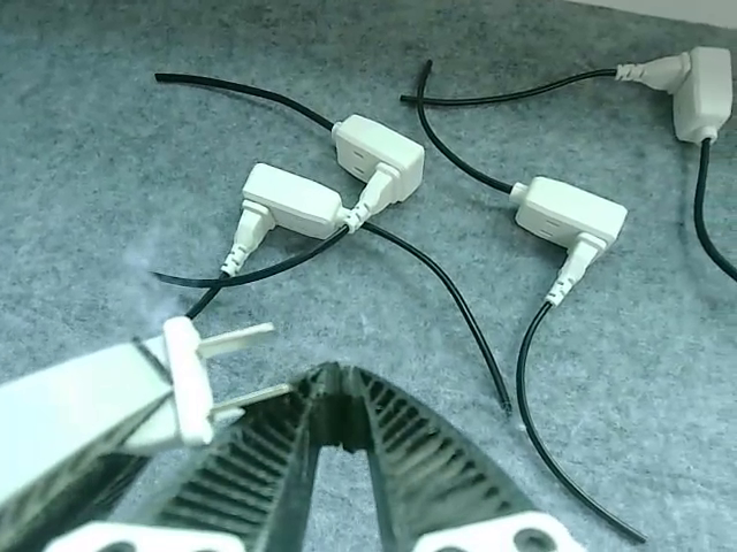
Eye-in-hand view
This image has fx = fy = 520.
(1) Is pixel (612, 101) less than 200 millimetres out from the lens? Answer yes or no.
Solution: no
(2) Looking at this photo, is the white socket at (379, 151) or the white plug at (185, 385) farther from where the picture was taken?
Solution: the white socket
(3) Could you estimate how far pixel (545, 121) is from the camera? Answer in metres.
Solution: about 0.318 metres
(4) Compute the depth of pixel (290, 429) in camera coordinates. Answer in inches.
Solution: about 3.8 inches
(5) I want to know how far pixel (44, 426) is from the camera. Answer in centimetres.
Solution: about 8.5 centimetres
